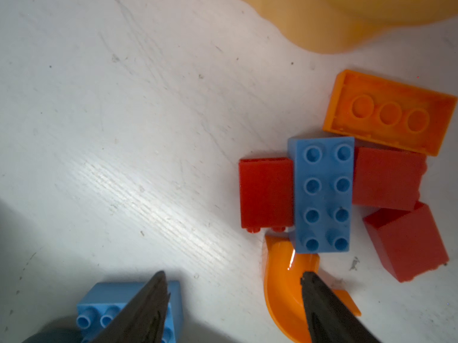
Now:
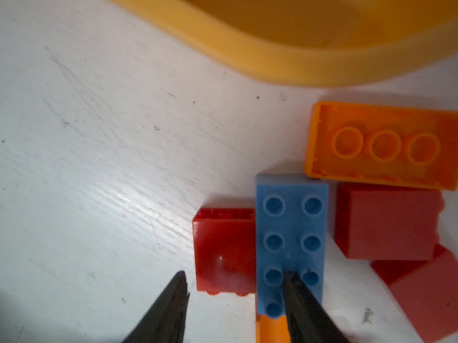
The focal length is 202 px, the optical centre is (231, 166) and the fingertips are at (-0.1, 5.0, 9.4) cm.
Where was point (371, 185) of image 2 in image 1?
[376, 144]
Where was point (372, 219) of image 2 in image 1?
[374, 172]
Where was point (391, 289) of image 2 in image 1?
[379, 232]
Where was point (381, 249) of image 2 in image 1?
[378, 198]
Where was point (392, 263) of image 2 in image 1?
[383, 210]
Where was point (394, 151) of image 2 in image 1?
[395, 119]
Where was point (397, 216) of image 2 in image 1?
[392, 171]
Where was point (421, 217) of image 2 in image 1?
[409, 176]
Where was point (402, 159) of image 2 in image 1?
[401, 127]
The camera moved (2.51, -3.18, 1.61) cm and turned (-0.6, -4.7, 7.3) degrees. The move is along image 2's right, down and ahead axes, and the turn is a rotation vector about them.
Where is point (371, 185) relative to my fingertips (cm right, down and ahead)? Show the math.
In image 1: (376, 144)
Lens distortion: small
Corrected for the turn = (376, 144) rotated by (0.6, 4.7, -7.3) degrees = (398, 120)
Parallax in y = 120 - 185 = -65 px
Pixels from centre = 120 - 166 = -46 px
Depth = (focal length * move down - pixels from centre * move ahead) / parallax = (202 * (-3.18) - (-46) * 1.61) / (-65) = (-642.36 - (-74.06)) / (-65) = -568.3 / (-65) = 8.7 cm
Right of the camera = (x - centre x) * depth / focal length = (371 - 231) * 8.7 / 202 = 6.0 cm
Down from the camera = (y - centre y) * depth / focal length = (185 - 166) * 8.7 / 202 = 0.8 cm
From the fingertips = (right, down, depth) - fingertips = (6.0, 0.8, 8.7) - (-0.1, 5.0, 9.4) = (6.1, -4.2, -0.7) cm
Would closing now pinch that exact spot? no
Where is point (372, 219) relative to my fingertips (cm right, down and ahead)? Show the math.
In image 1: (374, 172)
Lens distortion: small
Corrected for the turn = (374, 172) rotated by (0.6, 4.7, -7.3) degrees = (400, 150)
Parallax in y = 150 - 219 = -69 px
Pixels from centre = 150 - 166 = -16 px
Depth = (focal length * move down - pixels from centre * move ahead) / parallax = (202 * (-3.18) - (-16) * 1.61) / (-69) = (-642.36 - (-25.76)) / (-69) = -616.6 / (-69) = 8.9 cm
Right of the camera = (x - centre x) * depth / focal length = (372 - 231) * 8.9 / 202 = 6.2 cm
Down from the camera = (y - centre y) * depth / focal length = (219 - 166) * 8.9 / 202 = 2.3 cm
From the fingertips = (right, down, depth) - fingertips = (6.2, 2.3, 8.9) - (-0.1, 5.0, 9.4) = (6.3, -2.7, -0.5) cm
Would closing now pinch that exact spot? no
